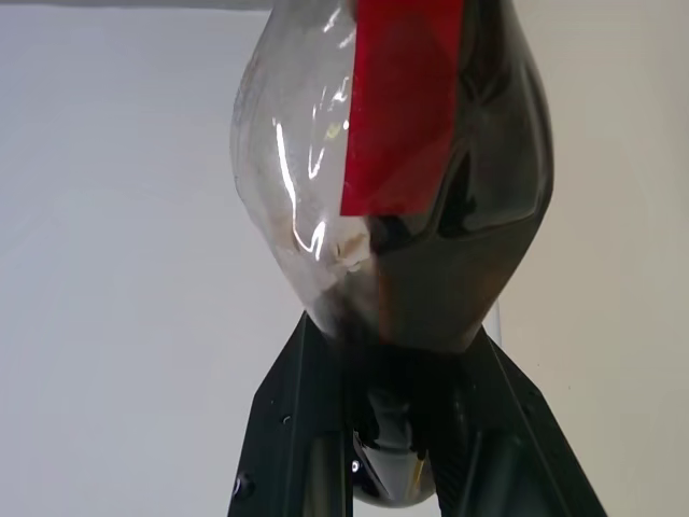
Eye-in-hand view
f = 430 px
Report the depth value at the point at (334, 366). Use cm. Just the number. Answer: 6.7
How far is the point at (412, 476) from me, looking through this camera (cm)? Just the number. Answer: 8.3
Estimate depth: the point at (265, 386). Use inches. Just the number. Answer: 2.6
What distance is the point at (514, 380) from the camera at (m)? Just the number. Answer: 0.067
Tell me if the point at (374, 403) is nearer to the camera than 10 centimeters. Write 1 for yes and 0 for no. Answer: 1
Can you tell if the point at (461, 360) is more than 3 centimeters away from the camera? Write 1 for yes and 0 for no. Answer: 1
